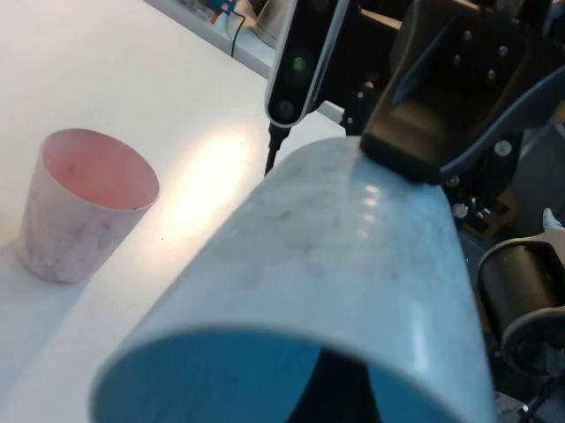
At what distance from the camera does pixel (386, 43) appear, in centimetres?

23

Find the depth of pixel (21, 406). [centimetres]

30

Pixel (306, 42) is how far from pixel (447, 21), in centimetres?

8

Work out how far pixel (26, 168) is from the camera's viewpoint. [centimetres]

44

